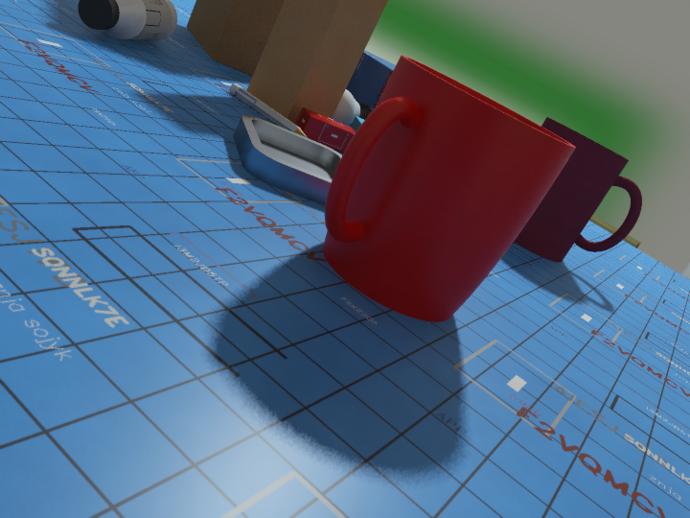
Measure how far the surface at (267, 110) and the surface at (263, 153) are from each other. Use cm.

18

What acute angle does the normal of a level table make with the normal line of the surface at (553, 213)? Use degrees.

90

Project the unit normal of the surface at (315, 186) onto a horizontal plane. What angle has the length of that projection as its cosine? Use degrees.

0

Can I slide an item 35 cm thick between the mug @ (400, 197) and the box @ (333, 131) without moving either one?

no

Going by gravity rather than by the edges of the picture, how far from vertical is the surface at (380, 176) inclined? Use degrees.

4

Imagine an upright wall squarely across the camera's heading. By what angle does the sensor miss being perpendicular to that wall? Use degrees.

71

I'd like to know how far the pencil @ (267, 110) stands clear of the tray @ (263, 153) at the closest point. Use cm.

5

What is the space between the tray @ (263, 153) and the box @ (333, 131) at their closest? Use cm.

7

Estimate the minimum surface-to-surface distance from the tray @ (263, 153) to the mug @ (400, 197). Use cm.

4

